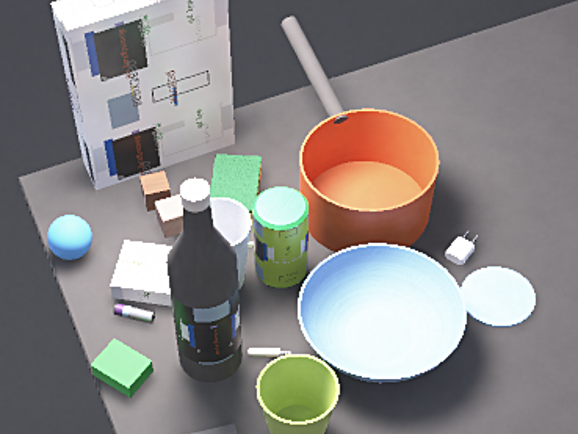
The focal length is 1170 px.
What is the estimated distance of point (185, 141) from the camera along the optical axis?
5.151ft

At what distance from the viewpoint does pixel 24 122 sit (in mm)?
2908

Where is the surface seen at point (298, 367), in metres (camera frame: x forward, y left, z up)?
(1.304, -0.011, -0.167)

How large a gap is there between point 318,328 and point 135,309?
225 mm

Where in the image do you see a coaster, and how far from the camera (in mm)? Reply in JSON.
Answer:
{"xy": [498, 296], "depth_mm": 1446}

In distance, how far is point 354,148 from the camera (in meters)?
1.569

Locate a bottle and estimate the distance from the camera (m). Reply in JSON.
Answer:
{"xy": [204, 292], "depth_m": 1.232}

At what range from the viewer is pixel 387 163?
158.3cm

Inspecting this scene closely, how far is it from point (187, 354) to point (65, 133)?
164.6 centimetres

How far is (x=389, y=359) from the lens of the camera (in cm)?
138.7

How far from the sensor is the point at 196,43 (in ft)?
4.765

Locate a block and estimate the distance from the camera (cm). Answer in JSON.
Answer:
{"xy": [154, 188], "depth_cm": 152.0}

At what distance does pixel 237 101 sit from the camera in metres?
2.951

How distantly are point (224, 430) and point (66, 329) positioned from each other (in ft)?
4.098

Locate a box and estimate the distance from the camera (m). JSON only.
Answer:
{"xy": [149, 69], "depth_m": 1.450}

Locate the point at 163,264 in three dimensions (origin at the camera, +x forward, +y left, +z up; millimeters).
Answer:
(1448, 155, -58)

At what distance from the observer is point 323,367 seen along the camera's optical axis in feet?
4.224
